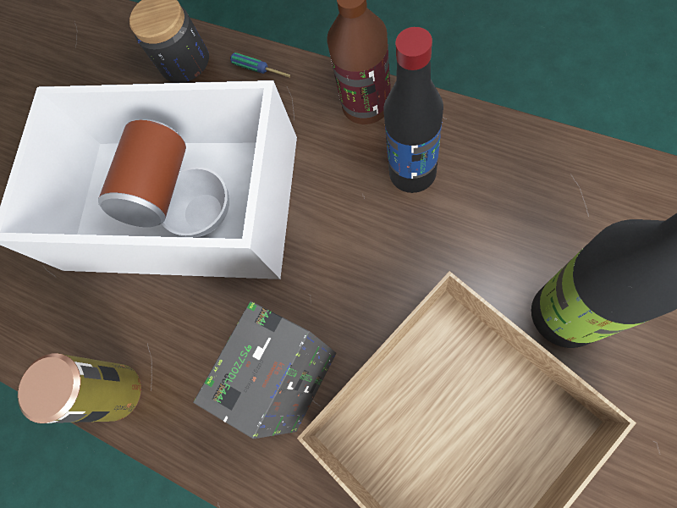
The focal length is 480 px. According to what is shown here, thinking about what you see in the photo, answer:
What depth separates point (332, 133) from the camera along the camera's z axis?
2.150ft

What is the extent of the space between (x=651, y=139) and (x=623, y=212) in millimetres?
993

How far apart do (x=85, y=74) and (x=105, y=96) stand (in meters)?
0.21

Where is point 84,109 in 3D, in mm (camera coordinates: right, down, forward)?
(-324, -184, 618)

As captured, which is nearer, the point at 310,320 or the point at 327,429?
the point at 327,429

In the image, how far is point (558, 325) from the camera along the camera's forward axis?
0.48 meters

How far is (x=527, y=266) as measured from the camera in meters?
0.56

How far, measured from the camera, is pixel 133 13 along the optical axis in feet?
2.11

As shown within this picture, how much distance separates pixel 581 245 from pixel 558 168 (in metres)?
0.10

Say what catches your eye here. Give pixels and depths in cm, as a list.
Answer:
- jar (169, 39): 64.1 cm
- bin (464, 416): 52.0 cm
- screwdriver (253, 64): 69.1 cm
- box (266, 374): 40.6 cm

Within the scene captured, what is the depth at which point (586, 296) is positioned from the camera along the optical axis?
389 millimetres

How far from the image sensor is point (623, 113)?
139.1 centimetres

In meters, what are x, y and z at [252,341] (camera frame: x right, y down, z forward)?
(-0.074, 0.075, 0.417)

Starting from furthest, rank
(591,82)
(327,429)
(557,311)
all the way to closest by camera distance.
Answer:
(591,82) → (327,429) → (557,311)

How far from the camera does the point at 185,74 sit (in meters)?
0.70

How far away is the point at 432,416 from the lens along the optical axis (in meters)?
0.53

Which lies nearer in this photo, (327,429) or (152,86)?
(327,429)

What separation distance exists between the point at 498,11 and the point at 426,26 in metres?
0.23
